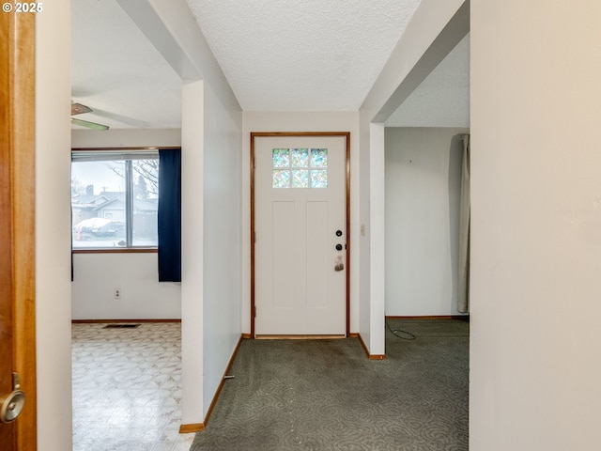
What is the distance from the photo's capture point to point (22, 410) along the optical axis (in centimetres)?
60

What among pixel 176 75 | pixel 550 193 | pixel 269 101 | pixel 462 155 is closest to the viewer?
pixel 550 193

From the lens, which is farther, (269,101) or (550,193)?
(269,101)

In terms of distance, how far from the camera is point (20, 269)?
1.97 feet

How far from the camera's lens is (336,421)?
1882mm

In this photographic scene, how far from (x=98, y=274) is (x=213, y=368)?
254 cm

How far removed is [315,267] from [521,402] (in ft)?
7.85

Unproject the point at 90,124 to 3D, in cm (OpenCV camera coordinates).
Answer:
(-208, -100, 303)

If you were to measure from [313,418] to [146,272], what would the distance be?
2781 millimetres

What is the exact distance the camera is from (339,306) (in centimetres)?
323

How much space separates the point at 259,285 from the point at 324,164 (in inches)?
56.9

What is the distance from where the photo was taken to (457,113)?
3.25m

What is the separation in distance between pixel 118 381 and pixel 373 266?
2281 mm

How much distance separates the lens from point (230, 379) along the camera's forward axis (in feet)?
7.82

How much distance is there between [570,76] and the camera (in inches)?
28.5

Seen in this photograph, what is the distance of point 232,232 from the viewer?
2.71m

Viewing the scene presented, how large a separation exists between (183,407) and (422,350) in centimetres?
214

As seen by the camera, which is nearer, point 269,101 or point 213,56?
point 213,56

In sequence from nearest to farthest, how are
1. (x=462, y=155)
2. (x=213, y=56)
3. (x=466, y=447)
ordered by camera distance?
(x=466, y=447) < (x=213, y=56) < (x=462, y=155)

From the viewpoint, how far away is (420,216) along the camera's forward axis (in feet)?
12.5

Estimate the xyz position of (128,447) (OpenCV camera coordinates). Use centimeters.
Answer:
(-95, 123, 169)

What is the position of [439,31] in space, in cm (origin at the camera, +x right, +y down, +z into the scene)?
(62, -86, 136)

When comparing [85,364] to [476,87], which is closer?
[476,87]
